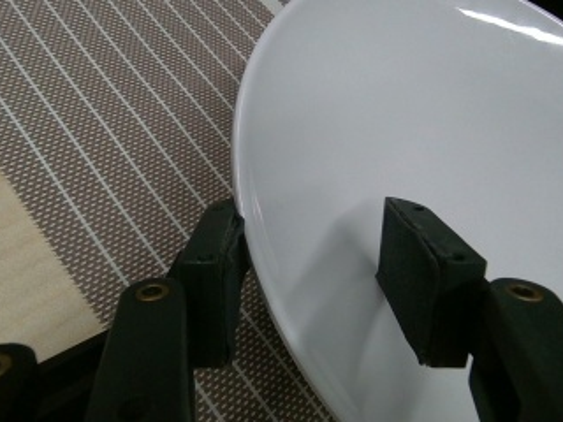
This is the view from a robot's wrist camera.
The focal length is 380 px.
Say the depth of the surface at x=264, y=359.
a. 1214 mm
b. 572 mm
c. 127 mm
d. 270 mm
c.
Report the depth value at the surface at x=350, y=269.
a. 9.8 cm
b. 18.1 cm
a.
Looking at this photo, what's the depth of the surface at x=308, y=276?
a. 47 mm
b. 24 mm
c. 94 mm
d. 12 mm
c.
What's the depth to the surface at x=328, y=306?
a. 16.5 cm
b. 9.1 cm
b.
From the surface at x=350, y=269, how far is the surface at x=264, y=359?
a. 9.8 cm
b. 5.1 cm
b.
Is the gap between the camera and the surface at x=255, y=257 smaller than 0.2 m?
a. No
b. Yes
b.
